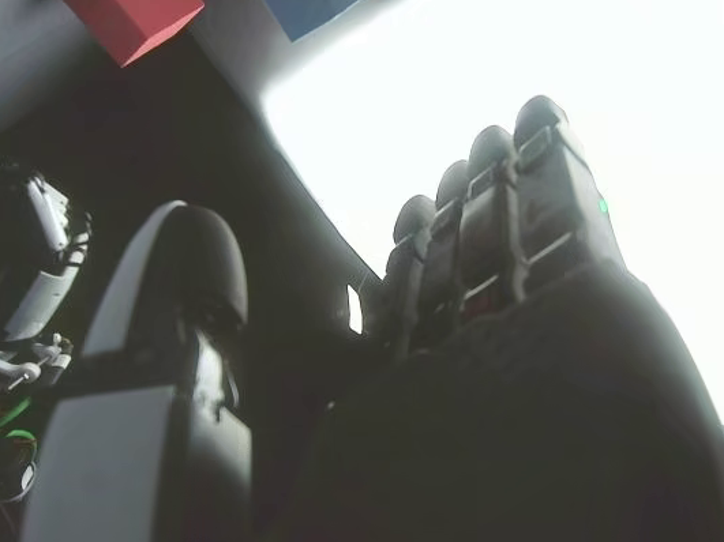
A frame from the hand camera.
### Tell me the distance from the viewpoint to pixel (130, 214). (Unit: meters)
0.783

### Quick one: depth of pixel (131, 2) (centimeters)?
34.0

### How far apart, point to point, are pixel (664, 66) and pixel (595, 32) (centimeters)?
6.6

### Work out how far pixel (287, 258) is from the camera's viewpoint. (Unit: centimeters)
80.3

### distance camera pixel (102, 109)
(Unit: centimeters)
75.9

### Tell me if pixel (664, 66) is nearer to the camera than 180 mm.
no

